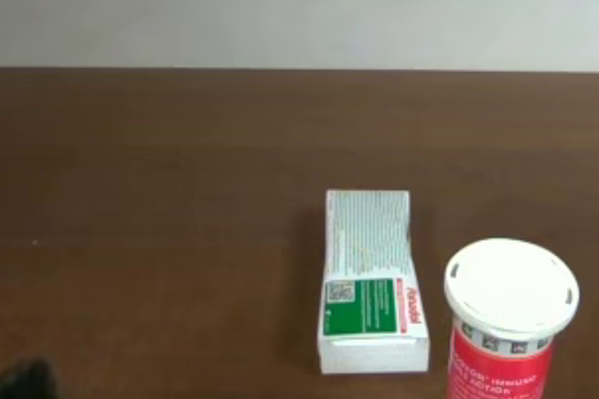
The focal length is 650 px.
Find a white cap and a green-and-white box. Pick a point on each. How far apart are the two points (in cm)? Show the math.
White cap: at (510, 286), depth ≈ 16.2 cm
Green-and-white box: at (373, 336), depth ≈ 29.4 cm
Gap in the image plane ≈ 6.0 cm
Depth gap = 29.4 − 16.2 = 13.2 cm
Distance = √(gap in the image plane² + depth gap²) = √(6.0² + 13.2²) = 14.5 cm
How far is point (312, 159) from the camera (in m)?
0.480
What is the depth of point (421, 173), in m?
0.465
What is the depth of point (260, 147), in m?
0.494
